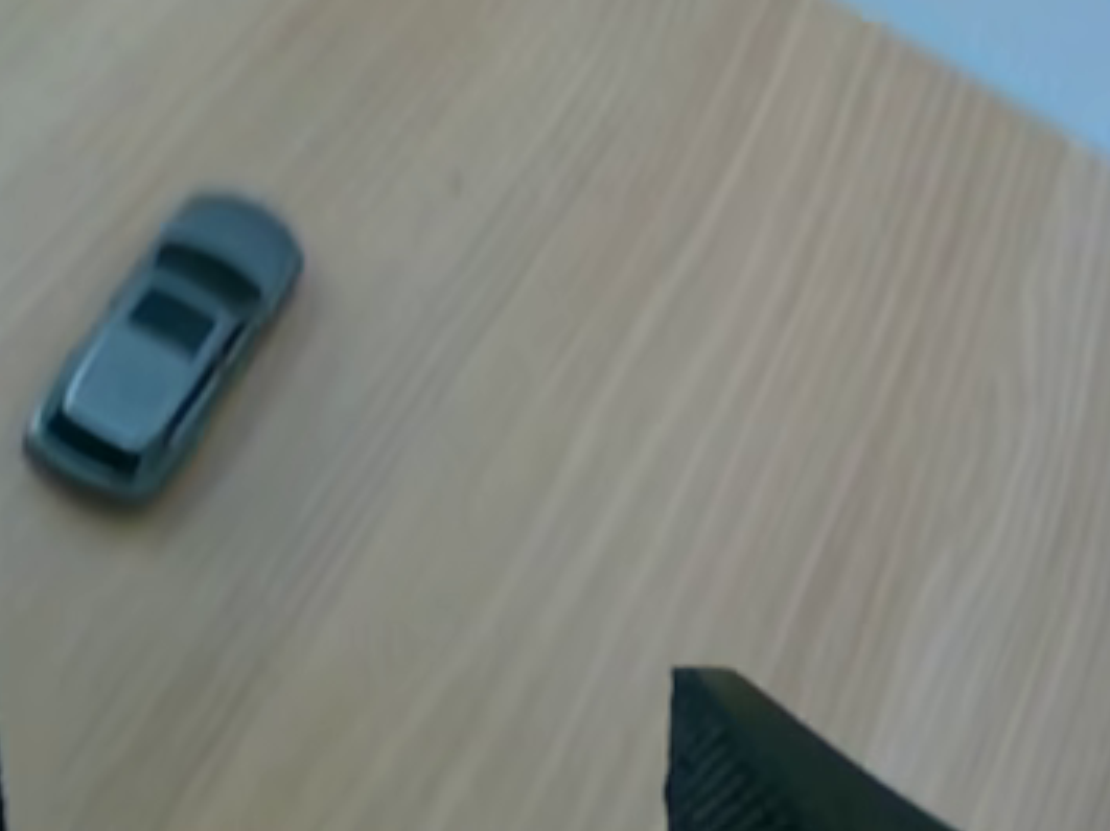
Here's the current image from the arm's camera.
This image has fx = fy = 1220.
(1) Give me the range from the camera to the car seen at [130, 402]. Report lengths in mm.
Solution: Approximately 207 mm
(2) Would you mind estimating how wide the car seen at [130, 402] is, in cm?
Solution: Approximately 2.4 cm
